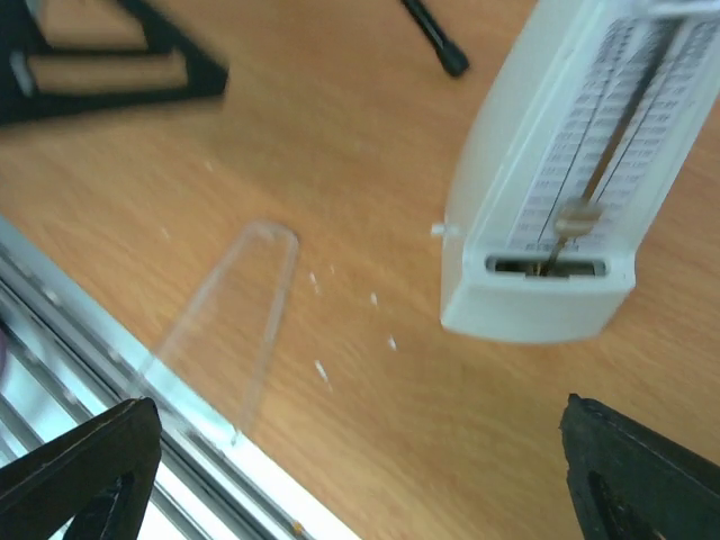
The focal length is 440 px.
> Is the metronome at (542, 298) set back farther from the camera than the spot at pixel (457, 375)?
No
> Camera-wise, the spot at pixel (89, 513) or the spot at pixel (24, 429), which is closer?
The spot at pixel (89, 513)
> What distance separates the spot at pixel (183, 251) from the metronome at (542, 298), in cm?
23.5 centimeters
